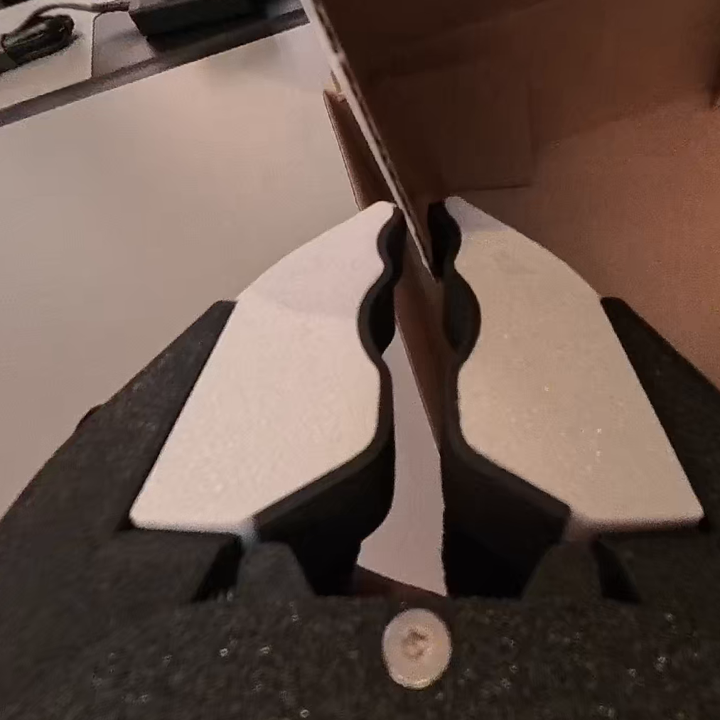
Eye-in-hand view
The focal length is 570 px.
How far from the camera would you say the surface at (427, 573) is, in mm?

approx. 277 millimetres

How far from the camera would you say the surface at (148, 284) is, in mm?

approx. 379 millimetres

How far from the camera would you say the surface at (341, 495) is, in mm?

approx. 73 millimetres

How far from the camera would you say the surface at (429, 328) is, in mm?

approx. 257 millimetres

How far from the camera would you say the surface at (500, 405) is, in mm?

approx. 77 millimetres

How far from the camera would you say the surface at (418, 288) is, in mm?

approx. 254 millimetres

